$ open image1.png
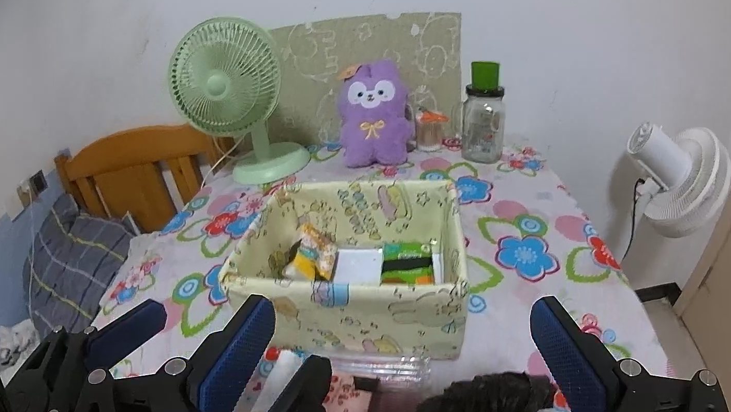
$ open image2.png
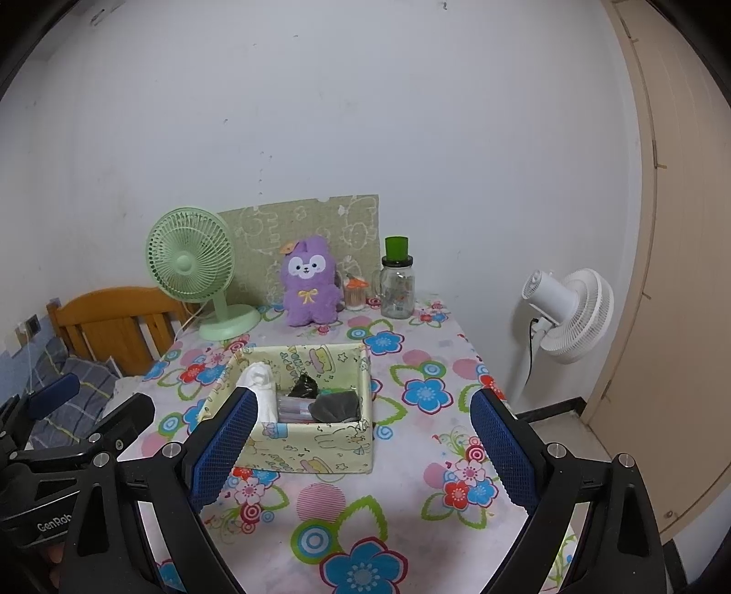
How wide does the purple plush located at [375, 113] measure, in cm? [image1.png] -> 12.2
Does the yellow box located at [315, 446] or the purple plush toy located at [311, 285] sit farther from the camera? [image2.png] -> purple plush toy
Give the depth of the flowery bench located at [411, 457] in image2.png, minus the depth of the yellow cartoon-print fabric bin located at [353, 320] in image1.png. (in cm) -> 9.3
